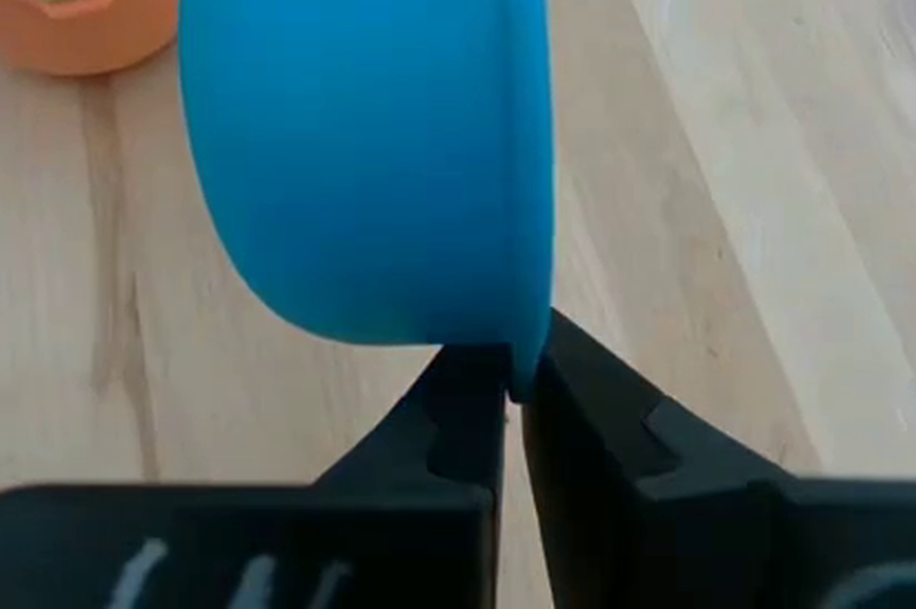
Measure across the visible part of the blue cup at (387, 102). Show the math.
Actual size ≈ 4.0 cm
Endpoints: (185, 102), (548, 102)
Apparent size = 548 - 185 = 363 px
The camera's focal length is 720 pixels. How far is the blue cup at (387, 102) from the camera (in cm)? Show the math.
Distance from the camera = focal length × actual size / apparent size = 720 × 4.0 / 363 = 7.9 cm
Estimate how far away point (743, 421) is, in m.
0.214
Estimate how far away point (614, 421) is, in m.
0.069
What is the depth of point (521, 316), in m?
0.086
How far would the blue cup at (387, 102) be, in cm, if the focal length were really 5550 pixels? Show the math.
Distance from the camera = focal length × actual size / apparent size = 5550 × 4.0 / 363 = 61.2 cm
